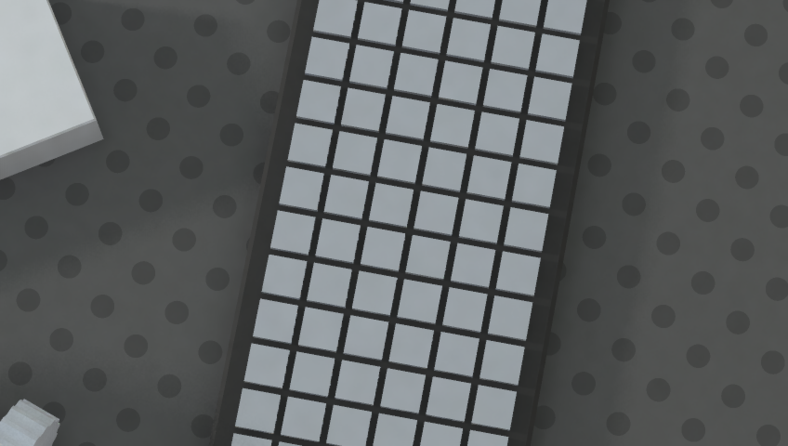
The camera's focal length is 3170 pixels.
- From the surface at column 548, row 301, how far is the surface at column 84, row 137? Roughly is fine.
- My estimate is 0.2 meters.
- Depth to the surface at column 344, row 426, please. Roughly is fine.
- About 1.3 meters from the camera.
- Camera distance of the surface at column 217, row 136? Roughly is fine.
- 1.3 meters.
- Tell me the distance from the viewpoint to the surface at column 548, row 301. Roughly is fine.
- The surface at column 548, row 301 sits about 1.3 meters away.
- How much is the distance from the surface at column 557, row 265 to the surface at column 344, row 426? Roughly is fine.
- About 0.1 meters.
- What's the depth to the surface at column 177, row 230? Roughly is fine.
- About 1.3 meters.
- I'd like the distance from the camera to the surface at column 348, row 105. Roughly is fine.
- I'd say 1.3 meters.
- Depth of the surface at column 557, row 265 from the viewer? Roughly is fine.
- Estimated at 1.3 meters.
